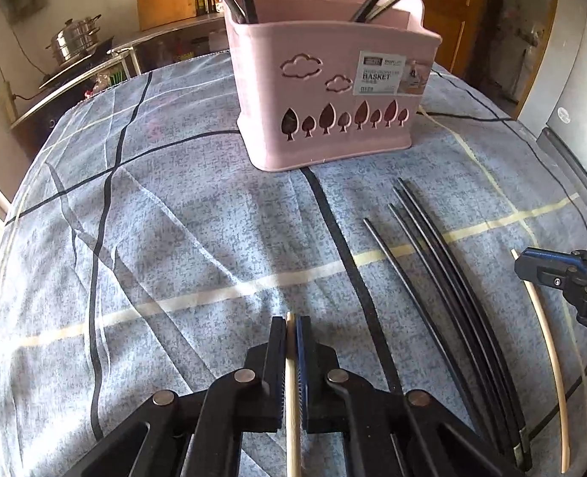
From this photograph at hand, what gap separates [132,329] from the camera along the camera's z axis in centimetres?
12.2

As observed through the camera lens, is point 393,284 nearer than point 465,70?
Yes

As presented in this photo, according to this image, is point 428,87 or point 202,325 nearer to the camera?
point 202,325

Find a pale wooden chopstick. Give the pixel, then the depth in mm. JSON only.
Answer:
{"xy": [292, 405], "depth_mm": 100}

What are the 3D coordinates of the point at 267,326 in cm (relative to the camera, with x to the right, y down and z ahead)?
(-1.3, 4.4, 12.6)

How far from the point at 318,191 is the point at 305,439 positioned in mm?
149

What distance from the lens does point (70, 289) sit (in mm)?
134

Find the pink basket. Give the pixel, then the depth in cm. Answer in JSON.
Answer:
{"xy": [325, 86], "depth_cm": 14.9}

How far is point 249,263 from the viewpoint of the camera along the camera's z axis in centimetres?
14.6

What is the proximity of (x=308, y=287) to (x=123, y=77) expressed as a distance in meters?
1.263

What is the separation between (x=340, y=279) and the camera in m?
0.141

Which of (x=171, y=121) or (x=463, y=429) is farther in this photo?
(x=171, y=121)

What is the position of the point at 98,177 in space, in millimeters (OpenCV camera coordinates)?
(-187, -63, 196)

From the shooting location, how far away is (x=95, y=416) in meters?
0.091

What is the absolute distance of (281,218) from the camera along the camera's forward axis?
0.536 ft

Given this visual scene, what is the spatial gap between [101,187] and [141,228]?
0.084 metres

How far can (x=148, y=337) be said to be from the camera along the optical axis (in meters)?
0.121

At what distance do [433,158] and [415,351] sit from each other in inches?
6.60

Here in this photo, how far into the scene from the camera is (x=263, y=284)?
0.138 metres
